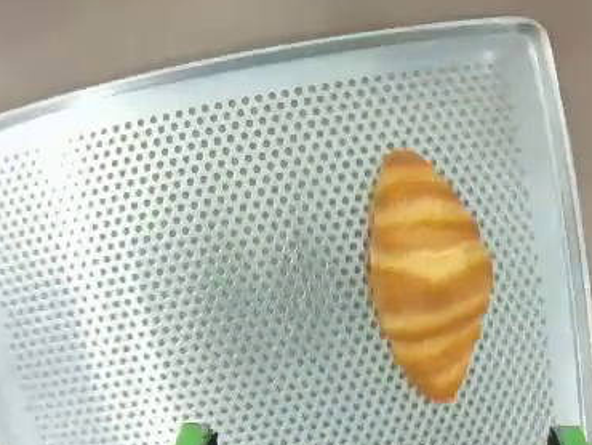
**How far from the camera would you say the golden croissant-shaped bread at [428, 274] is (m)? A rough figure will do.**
I'd say 0.30 m.

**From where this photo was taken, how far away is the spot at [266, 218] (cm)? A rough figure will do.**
Around 35 cm.

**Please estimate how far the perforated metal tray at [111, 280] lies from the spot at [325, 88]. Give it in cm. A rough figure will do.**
I'd say 18 cm.

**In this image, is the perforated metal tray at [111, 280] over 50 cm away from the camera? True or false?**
False

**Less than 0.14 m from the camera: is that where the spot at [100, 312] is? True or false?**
False

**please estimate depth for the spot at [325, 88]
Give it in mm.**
The spot at [325, 88] sits about 349 mm away.

